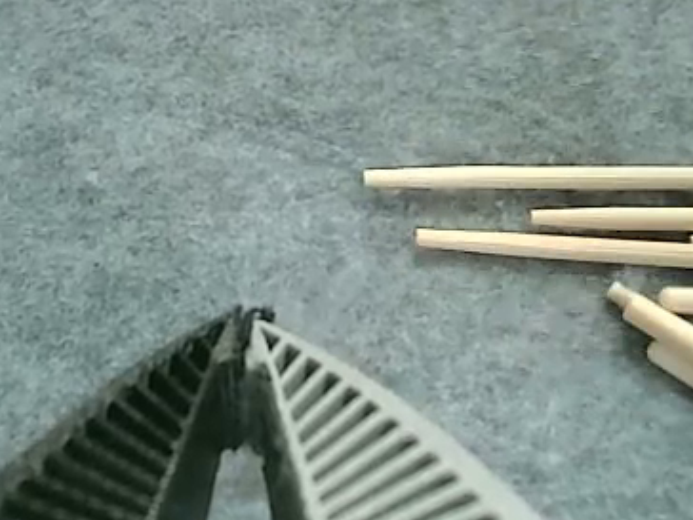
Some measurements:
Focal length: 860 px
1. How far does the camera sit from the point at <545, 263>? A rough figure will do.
21 centimetres
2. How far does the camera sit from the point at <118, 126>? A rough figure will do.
23 centimetres
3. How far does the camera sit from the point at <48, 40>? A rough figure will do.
25 centimetres
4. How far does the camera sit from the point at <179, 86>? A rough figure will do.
24 centimetres
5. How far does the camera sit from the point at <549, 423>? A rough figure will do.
20 centimetres
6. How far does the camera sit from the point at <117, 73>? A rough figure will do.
24 centimetres
